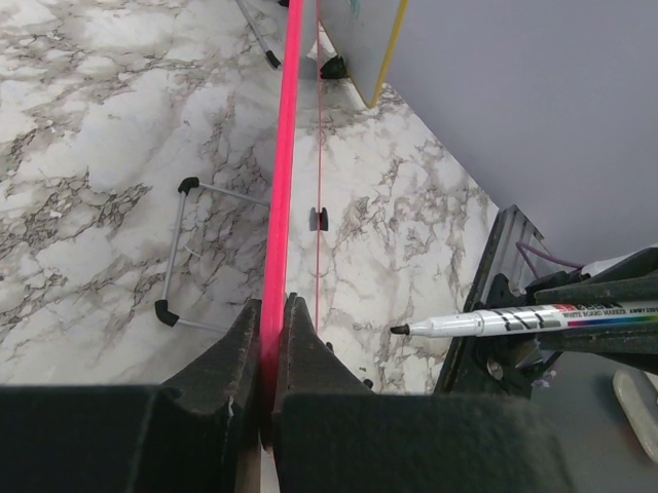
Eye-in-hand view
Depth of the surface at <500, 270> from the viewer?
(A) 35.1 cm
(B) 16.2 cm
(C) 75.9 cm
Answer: C
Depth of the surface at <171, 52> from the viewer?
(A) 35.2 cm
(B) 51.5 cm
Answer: B
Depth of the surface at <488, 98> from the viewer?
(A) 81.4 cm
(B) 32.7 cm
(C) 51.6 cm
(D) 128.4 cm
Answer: A
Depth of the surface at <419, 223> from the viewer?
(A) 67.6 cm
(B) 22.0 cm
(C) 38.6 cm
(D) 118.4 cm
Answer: A
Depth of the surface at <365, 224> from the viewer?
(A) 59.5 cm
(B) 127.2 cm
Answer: A
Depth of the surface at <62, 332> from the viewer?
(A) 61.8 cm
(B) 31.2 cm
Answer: B
